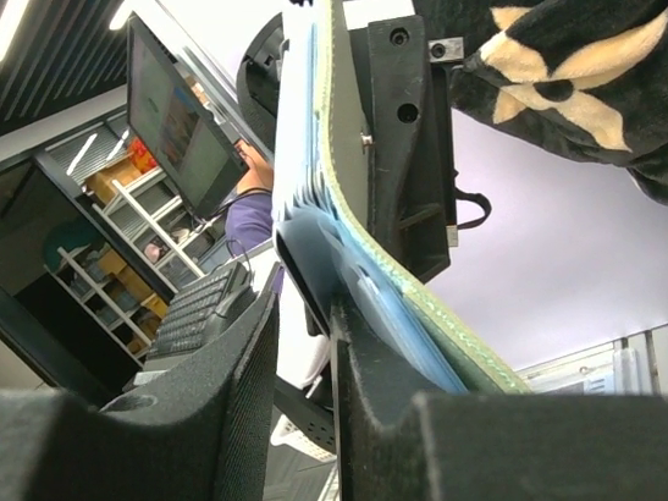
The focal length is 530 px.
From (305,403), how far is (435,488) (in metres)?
0.49

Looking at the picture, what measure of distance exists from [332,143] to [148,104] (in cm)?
63.0

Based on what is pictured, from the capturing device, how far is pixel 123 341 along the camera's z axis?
467.2 centimetres

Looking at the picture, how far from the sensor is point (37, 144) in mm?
4232

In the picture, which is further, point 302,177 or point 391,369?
point 302,177

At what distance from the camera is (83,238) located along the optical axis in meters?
4.49

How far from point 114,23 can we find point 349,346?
4.69m

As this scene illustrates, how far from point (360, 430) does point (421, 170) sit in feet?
0.58

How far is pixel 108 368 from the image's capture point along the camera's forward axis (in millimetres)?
4541

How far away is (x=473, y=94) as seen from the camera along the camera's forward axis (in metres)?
0.48

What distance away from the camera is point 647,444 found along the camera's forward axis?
3.3 centimetres

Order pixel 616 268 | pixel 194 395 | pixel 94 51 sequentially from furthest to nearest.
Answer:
pixel 94 51 → pixel 616 268 → pixel 194 395

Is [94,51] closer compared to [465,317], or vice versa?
[465,317]

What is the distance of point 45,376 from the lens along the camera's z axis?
12.836 ft

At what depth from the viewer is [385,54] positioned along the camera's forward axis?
0.20 metres

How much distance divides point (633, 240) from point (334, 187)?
599 mm

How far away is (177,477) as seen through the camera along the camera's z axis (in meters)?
0.05

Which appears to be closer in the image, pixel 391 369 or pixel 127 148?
pixel 391 369

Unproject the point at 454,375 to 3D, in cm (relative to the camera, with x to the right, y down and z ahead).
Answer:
(2.4, 2.5, 10.7)

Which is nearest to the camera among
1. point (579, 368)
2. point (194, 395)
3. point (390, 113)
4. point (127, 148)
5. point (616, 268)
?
point (194, 395)

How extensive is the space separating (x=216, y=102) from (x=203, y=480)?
709 mm

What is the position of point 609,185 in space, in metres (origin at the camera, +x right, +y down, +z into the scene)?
(0.310, -0.074, 0.590)

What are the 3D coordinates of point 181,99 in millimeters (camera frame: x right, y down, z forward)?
(-174, -172, 590)
